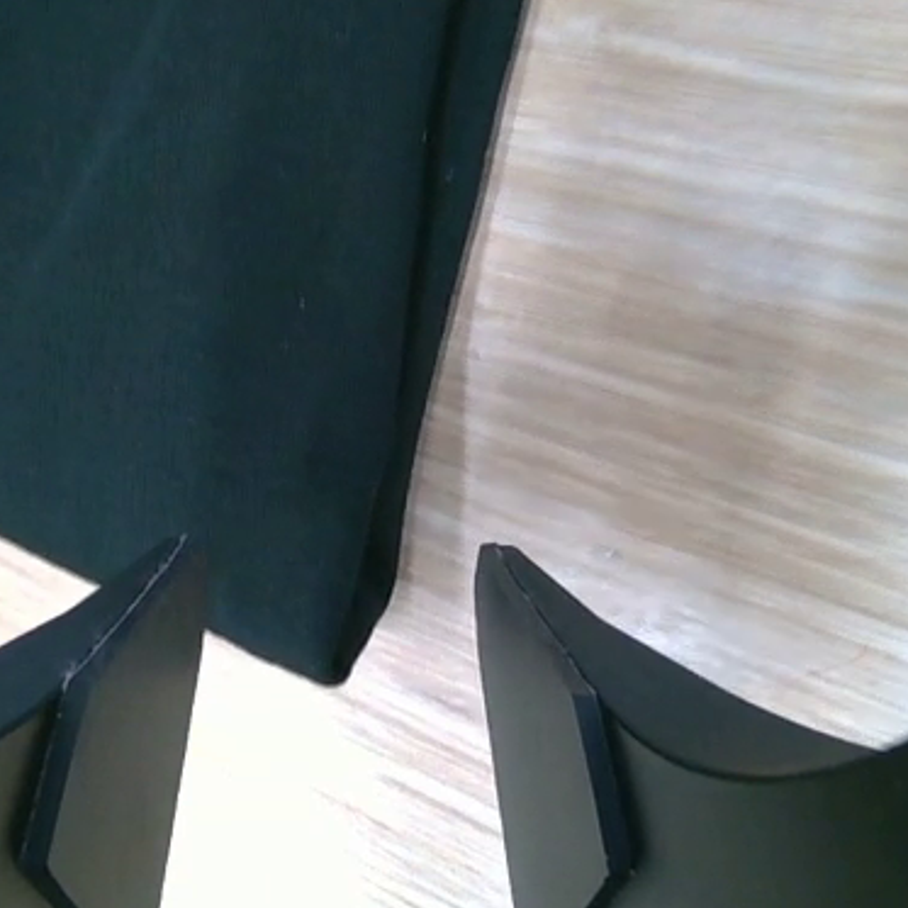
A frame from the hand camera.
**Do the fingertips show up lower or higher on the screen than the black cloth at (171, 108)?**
lower

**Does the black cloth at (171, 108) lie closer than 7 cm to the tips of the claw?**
no

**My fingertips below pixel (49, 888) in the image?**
no

